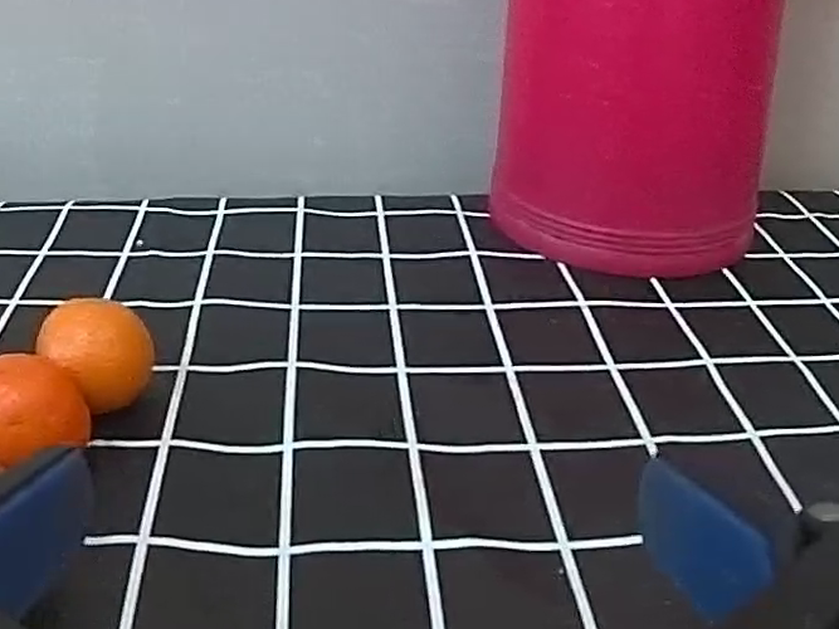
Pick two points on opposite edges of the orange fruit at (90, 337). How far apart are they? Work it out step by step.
Actual size ~ 3.9 cm
Endpoints: (59, 304), (141, 391)
Apparent size = sqrt((141 - 59)**2 + (391 - 304)**2) = 120 px
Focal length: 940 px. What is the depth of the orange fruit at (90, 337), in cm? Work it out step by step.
Depth = focal length * actual size / apparent size = 940 * 3.9 / 120 = 30.6 cm
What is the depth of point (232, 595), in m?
0.230
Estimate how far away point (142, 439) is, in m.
0.290
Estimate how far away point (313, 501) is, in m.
0.268
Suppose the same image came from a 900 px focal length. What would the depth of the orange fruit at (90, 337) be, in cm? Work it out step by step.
Depth = focal length * actual size / apparent size = 900 * 3.9 / 120 = 29.2 cm
